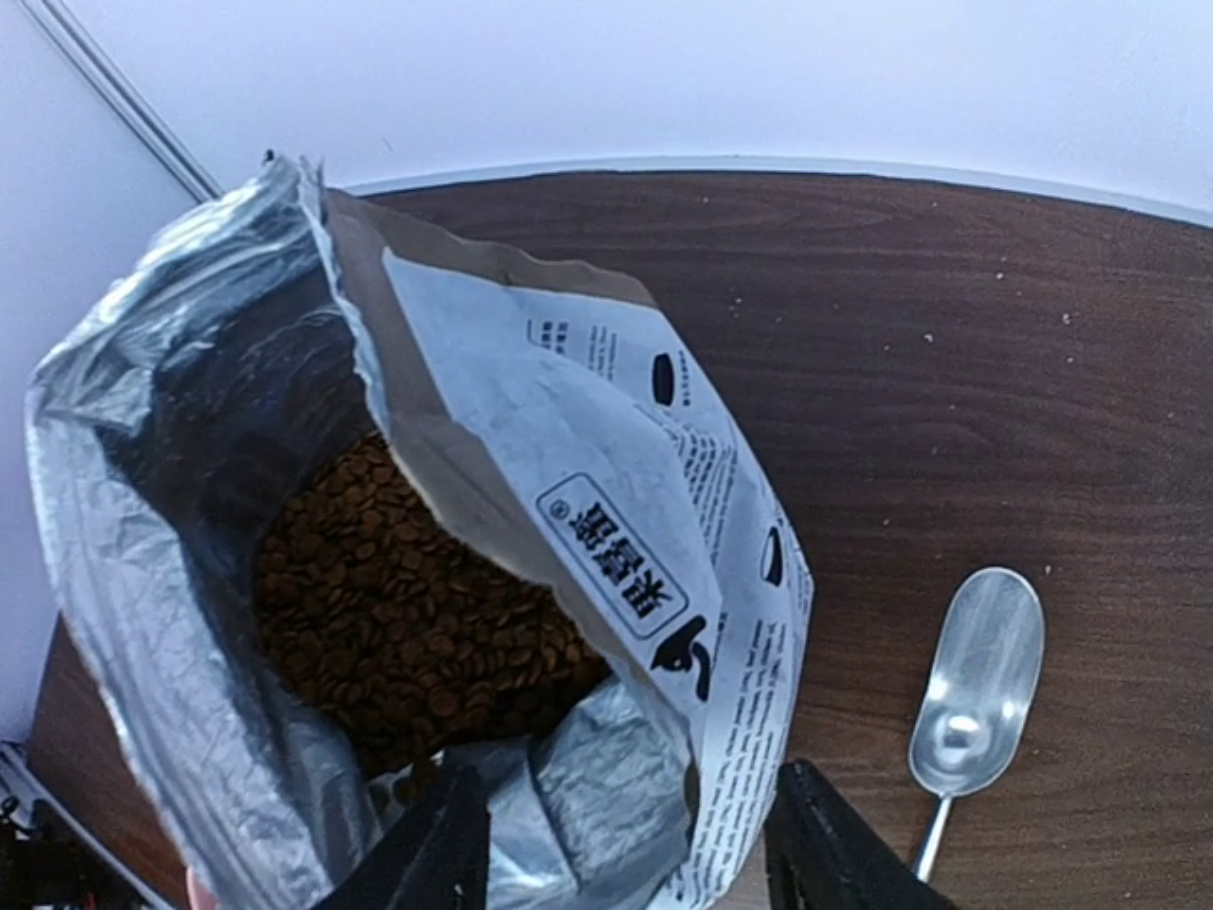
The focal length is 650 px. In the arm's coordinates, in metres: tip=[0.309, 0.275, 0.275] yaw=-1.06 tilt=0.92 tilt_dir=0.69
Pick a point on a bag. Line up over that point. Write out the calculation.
Bag: at (300, 317)
Spot straight below the gripper: (740, 766)
Error right in the image ≈ -0.103 m
Error up in the image ≈ 0.128 m
Image right, in the arm's axes = (cos(yaw), sin(yaw)) = (cos(-1.06), sin(-1.06)) = (0.489, -0.872)
Image up, in the arm's axes = (-sin(yaw), cos(yaw)) = (0.872, 0.489)
Move = error right × image right + error up × image up = -0.103 × (0.489, -0.872) + 0.128 × (0.872, 0.489) = (0.061, 0.152) m
Target = tip + move = (0.309, 0.275) + (0.061, 0.152) = (0.370, 0.427) m
Distance to move = √(0.061² + 0.152²) = 0.164 m
Lined up already (within 0.02 m)? 0.164 ≥ 0.02, so no
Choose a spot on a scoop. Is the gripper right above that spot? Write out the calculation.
Scoop: at (992, 639)
Spot straight below the gripper: (740, 766)
Error right in the image ≈ 0.131 m
Error up in the image ≈ 0.045 m
Image right, in the arm's axes = (cos(yaw), sin(yaw)) = (cos(-1.06), sin(-1.06)) = (0.489, -0.872)
Image up, in the arm's axes = (-sin(yaw), cos(yaw)) = (0.872, 0.489)
Move = error right × image right + error up × image up = 0.131 × (0.489, -0.872) + 0.045 × (0.872, 0.489) = (0.103, -0.092) m
Target = tip + move = (0.309, 0.275) + (0.103, -0.092) = (0.412, 0.183) m
Distance to move = √(0.103² + (-0.092)²) = 0.138 m
Lined up (within 0.02 m)? 0.138 ≥ 0.02, so no
